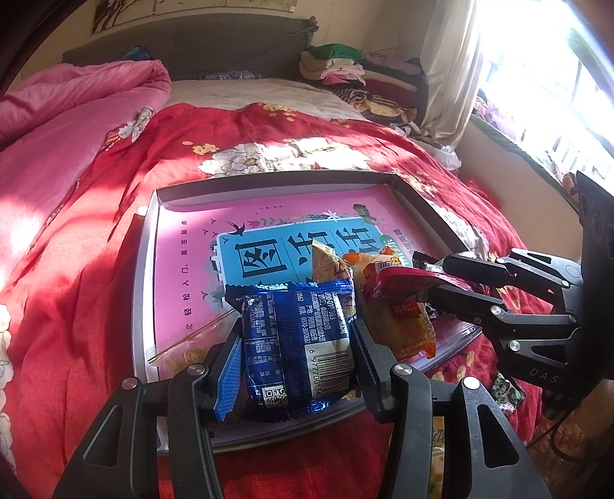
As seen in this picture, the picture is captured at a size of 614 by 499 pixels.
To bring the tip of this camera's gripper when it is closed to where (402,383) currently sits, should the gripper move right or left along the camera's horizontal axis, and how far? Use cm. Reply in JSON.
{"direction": "right", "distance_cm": 3.5}

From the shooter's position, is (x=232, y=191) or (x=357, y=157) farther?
(x=357, y=157)

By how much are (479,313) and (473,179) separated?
174.6 centimetres

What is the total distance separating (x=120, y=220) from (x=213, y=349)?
0.603ft

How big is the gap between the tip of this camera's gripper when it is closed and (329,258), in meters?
0.053

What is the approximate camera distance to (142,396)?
0.059 meters

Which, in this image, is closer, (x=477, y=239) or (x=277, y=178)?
(x=277, y=178)

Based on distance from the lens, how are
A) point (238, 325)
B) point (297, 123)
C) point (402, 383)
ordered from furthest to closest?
point (297, 123), point (238, 325), point (402, 383)

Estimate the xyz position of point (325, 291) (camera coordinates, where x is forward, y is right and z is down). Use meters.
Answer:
(0.113, 0.011, 0.013)

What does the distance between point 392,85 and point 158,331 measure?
192.1 centimetres

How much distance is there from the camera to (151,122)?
1.223 feet

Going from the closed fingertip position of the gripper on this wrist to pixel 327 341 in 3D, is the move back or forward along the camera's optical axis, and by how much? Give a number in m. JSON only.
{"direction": "back", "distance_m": 0.029}

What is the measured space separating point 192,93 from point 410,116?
1481 mm

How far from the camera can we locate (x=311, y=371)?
0.313 ft

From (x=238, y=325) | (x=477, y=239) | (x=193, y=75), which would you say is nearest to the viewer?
(x=238, y=325)

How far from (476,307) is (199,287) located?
195 mm

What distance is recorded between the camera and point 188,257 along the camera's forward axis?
186 mm

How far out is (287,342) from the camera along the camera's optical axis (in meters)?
0.100

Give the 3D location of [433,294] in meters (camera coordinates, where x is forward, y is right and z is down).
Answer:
(0.138, 0.086, 0.021)

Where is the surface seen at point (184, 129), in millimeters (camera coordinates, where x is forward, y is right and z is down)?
(361, -227, -257)

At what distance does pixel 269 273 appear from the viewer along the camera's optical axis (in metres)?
0.192

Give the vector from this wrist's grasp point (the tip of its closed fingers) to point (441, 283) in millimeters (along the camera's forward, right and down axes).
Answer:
(8, 92, -21)

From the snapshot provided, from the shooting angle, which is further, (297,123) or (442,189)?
(297,123)

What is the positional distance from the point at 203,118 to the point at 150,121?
12.6 cm

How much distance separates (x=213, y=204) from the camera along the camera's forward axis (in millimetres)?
232

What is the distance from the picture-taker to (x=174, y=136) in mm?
334

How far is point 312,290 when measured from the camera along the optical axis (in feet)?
0.368
